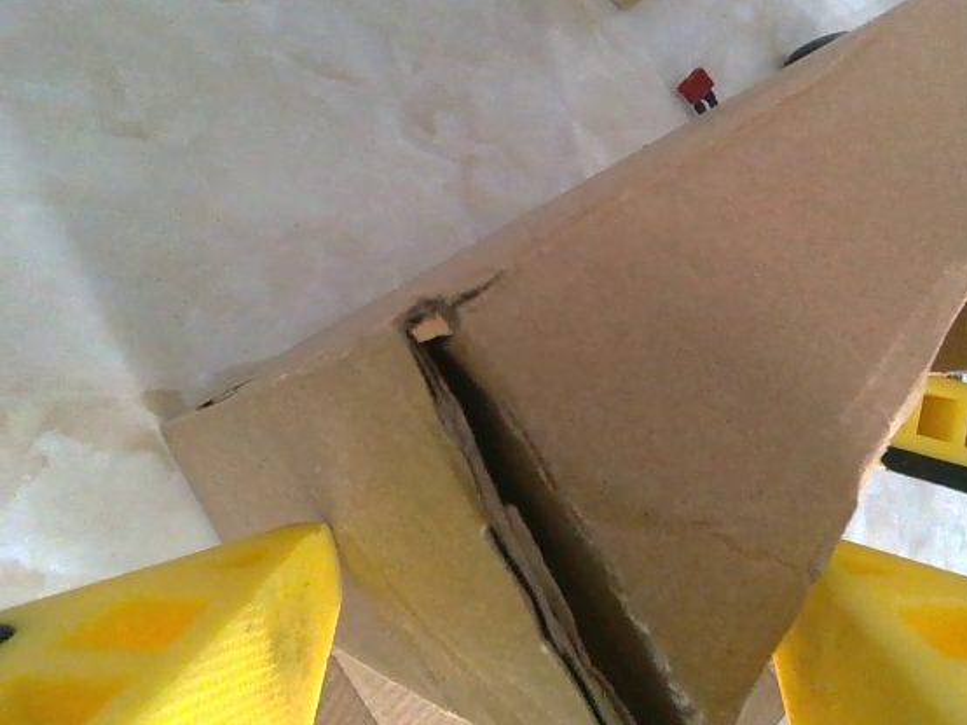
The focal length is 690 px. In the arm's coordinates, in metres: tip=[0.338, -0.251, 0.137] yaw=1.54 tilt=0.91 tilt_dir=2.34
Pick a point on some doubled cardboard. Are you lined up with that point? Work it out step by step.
Doubled cardboard: at (699, 341)
Where the gripper would land if lowered vertically: (552, 562)
Error right in the image ≈ -0.005 m (measured in the arm's xy plane; from this camera angle, the point appears right of the landing spot)
Error up in the image ≈ 0.028 m
Image right, in the arm's axes = (cos(yaw), sin(yaw)) = (cos(1.54), sin(1.54)) = (0.031, 1.000)
Image up, in the arm's axes = (-sin(yaw), cos(yaw)) = (-1.000, 0.031)
Move = error right × image right + error up × image up = -0.005 × (0.031, 1.000) + 0.028 × (-1.000, 0.031) = (-0.028, -0.004) m
New position = tip + move = (0.338, -0.251) + (-0.028, -0.004) = (0.310, -0.255) m
Length of the move = √((-0.028)² + (-0.004)²) = 0.028 m
Lined up (within 0.02 m)? 0.028 ≥ 0.02, so no
